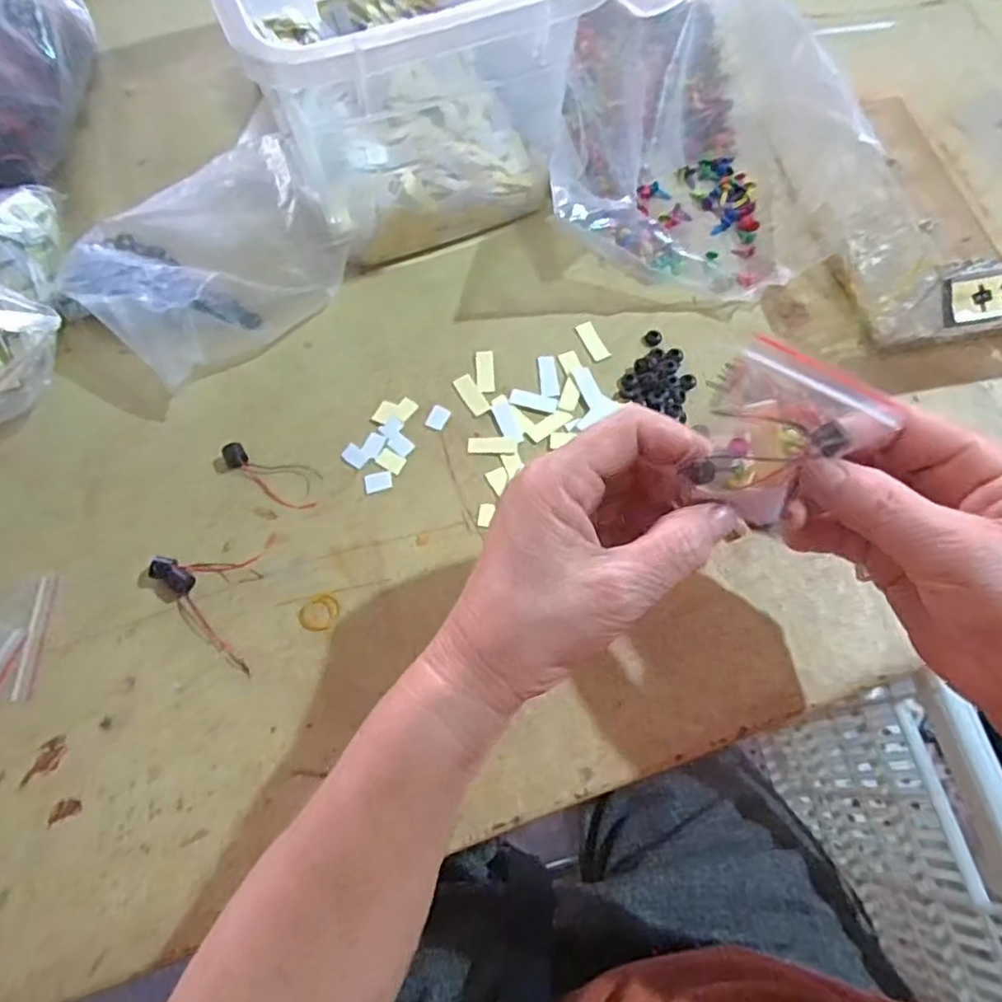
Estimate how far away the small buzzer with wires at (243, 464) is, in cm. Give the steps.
Endpoints: (223, 469), (316, 502)
Real size: about 5.4 cm
Size in the image = sqrt((316 - 223)^2 + (502 - 469)^2) = 99 px
Focal length: about 650 px
Depth = focal length * real size / size in the image = 650 * 5.4 / 99 = 35.5 cm
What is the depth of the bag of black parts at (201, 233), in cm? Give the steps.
Endpoints: (61, 291), (280, 134)
Real size: about 16.3 cm
Size in the image = sqrt((280 - 61)^2 + (291 - 134)^2) = 269 px
Depth = focal length * real size / size in the image = 650 * 16.3 / 269 = 39.4 cm
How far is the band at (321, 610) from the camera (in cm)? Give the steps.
Endpoints: (298, 612), (340, 612)
Real size: about 2.1 cm
Size in the image = 340 - 298 = 42 px
Depth = focal length * real size / size in the image = 650 * 2.1 / 42 = 32.5 cm
